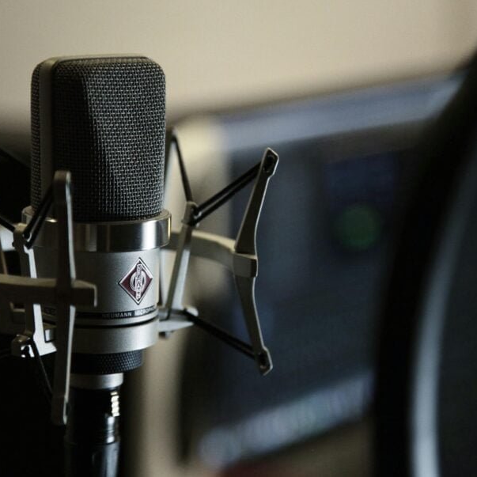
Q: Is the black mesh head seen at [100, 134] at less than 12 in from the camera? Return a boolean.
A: false
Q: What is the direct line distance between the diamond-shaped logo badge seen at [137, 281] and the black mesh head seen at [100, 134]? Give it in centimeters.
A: 5 cm
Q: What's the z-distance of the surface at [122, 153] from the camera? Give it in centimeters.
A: 54 cm
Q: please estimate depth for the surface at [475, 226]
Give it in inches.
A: 21 in
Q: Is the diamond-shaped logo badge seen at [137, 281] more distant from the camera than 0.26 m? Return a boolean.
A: true
